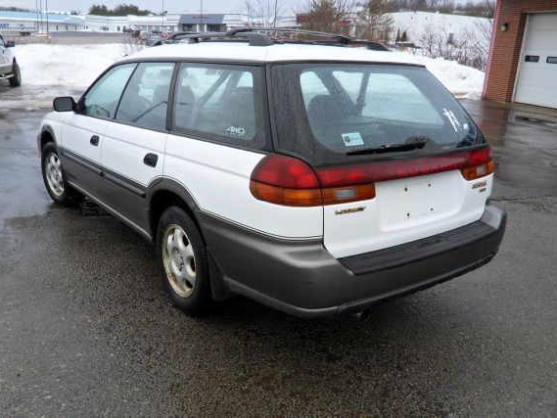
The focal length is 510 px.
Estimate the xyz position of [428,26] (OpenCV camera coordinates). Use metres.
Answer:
(10.62, -12.91, 36.45)

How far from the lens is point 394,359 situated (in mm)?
2958

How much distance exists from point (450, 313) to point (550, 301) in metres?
0.83

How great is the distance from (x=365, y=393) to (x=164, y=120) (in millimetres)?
2093

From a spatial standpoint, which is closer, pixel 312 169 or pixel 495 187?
pixel 312 169

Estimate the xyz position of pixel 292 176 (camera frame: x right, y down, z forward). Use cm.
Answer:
(7, -15, 246)

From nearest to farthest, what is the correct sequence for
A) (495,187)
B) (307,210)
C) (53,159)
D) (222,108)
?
(307,210) → (222,108) → (53,159) → (495,187)

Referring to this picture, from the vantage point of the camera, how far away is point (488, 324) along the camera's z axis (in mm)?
3378

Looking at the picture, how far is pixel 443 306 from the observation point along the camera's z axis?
3.59 meters

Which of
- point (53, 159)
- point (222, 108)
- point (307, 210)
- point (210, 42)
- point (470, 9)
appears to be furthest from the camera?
point (470, 9)

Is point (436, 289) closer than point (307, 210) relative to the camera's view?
No

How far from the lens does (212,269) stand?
297 centimetres

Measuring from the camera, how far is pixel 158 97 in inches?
141

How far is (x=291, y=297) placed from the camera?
8.29 ft

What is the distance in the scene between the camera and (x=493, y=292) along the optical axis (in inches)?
151

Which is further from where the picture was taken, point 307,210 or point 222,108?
point 222,108

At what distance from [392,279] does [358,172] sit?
0.58 metres

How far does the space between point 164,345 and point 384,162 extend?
1.65m

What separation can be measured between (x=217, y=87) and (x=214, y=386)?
1701mm

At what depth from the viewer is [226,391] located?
8.67 feet

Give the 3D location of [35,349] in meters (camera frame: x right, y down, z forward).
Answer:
(-1.38, 0.80, 2.93)

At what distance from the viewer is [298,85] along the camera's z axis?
268cm

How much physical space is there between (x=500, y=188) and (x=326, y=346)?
15.7 feet
